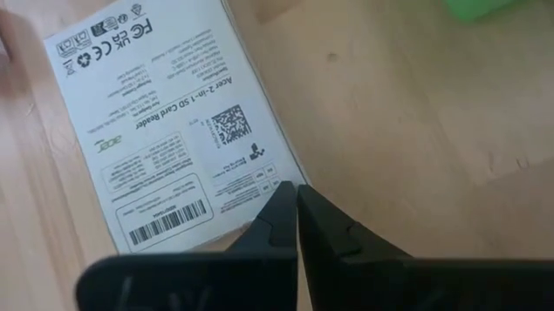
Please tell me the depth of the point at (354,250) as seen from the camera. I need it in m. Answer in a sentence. The range from the camera to the point at (354,250) is 0.061 metres.
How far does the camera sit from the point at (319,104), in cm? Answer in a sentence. In camera coordinates, the point at (319,104) has a depth of 10.7 centimetres.
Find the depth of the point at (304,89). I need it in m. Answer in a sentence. The point at (304,89) appears at a camera distance of 0.108 metres.
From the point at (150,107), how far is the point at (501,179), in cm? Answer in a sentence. Taking depth into account, the point at (150,107) and the point at (501,179) are 12.7 centimetres apart.
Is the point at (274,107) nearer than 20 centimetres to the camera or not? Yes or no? yes
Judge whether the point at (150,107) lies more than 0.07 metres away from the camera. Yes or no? yes
